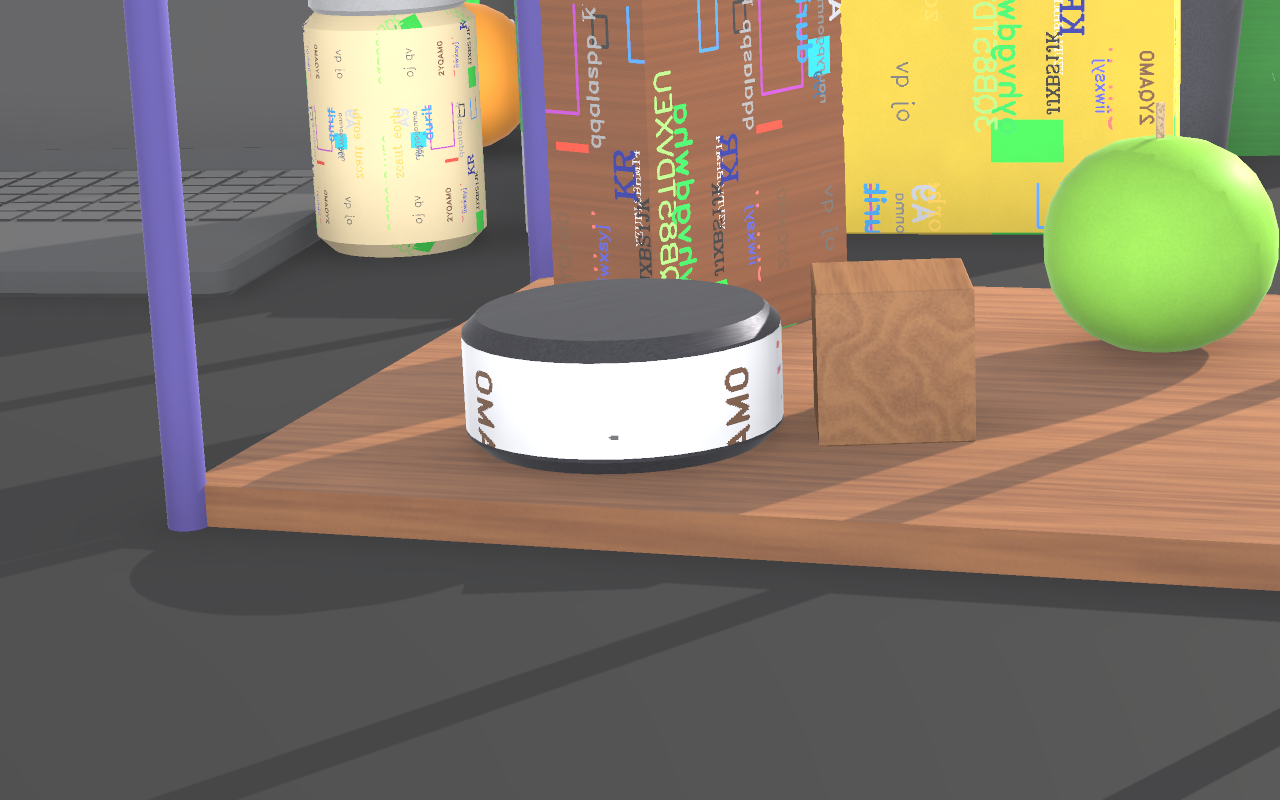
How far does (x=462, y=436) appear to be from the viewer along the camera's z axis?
2.510ft

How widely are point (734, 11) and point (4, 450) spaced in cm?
24.9

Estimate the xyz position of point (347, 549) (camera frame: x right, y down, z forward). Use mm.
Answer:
(-73, 37, 705)

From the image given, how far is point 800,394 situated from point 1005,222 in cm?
29.3

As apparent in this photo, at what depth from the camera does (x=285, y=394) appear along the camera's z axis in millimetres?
867

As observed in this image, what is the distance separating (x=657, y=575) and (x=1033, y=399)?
153 millimetres

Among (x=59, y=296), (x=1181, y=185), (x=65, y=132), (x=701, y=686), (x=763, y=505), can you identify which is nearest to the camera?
(x=701, y=686)

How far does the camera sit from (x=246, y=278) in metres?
1.028

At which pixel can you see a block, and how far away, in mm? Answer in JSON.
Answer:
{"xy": [893, 352], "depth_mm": 732}

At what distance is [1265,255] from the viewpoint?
0.804 m

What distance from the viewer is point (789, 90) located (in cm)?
86.3

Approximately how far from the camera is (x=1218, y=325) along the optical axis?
80.5 cm

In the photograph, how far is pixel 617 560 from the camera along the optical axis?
27.06 inches

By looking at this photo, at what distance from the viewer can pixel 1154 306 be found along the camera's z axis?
0.797 meters

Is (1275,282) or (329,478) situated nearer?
(329,478)

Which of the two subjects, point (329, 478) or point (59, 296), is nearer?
point (329, 478)

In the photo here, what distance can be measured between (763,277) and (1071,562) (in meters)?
0.229

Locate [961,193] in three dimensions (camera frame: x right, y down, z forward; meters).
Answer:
(0.121, -0.078, 1.066)
